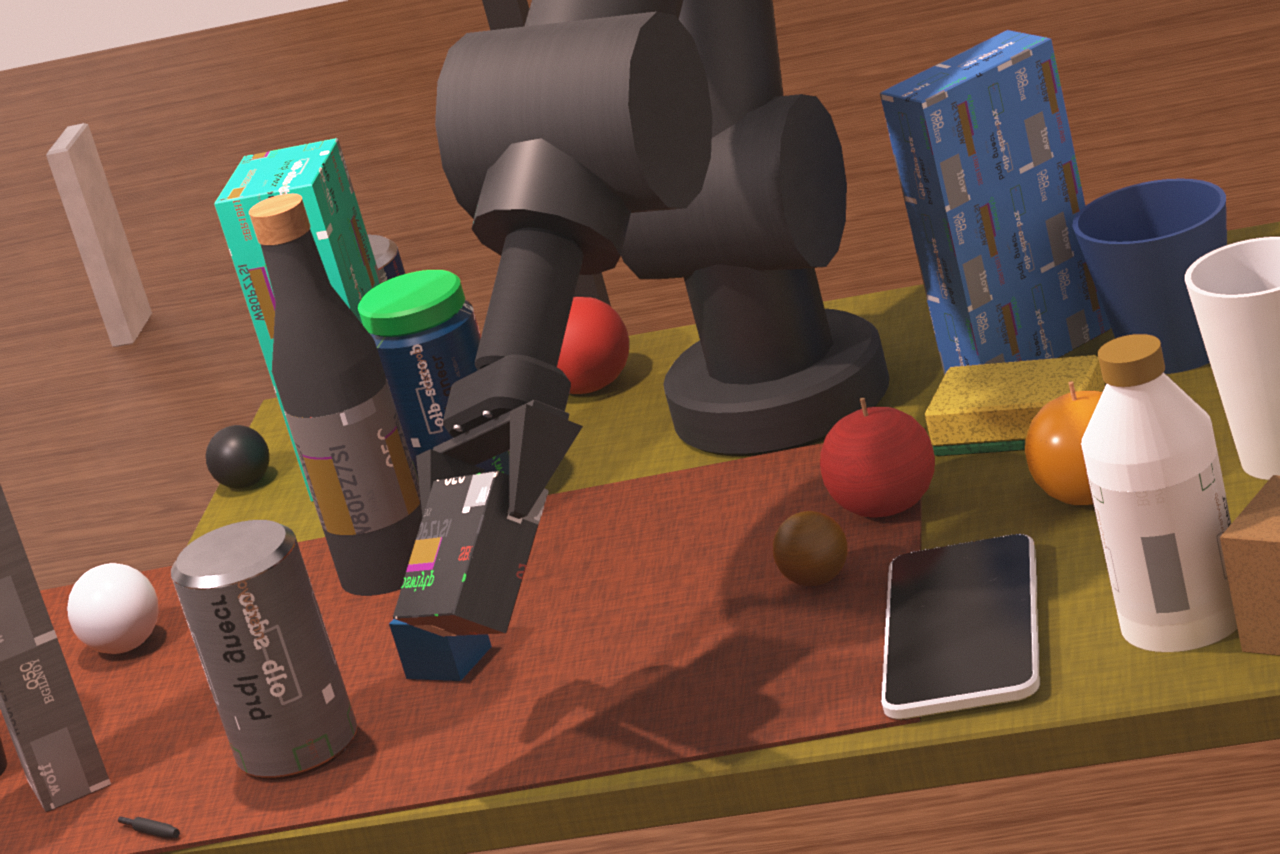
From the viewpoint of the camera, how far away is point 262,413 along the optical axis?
2148 mm

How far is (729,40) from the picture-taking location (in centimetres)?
184.8

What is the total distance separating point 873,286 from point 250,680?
2897mm

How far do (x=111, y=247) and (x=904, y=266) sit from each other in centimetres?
125.4

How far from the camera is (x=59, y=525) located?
4444 mm

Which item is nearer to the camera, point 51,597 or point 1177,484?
point 1177,484

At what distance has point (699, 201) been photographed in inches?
72.94

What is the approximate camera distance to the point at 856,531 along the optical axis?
178.1 centimetres

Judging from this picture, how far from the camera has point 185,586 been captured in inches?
64.84

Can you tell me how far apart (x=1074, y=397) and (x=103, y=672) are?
0.571 metres

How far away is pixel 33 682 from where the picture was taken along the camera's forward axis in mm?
1695

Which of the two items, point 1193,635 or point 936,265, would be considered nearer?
point 1193,635

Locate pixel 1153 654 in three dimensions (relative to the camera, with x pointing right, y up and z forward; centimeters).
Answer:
(25.0, -11.1, 159.2)

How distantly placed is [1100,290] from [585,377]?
1.110ft

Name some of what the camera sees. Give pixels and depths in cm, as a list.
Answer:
- cup (1153, 259): 182.4 cm
- box (468, 558): 155.7 cm

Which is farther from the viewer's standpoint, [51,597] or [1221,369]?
[51,597]

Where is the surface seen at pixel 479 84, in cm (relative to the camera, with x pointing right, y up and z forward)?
(-8.1, 17.3, 165.0)

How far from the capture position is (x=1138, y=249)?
182.2 cm
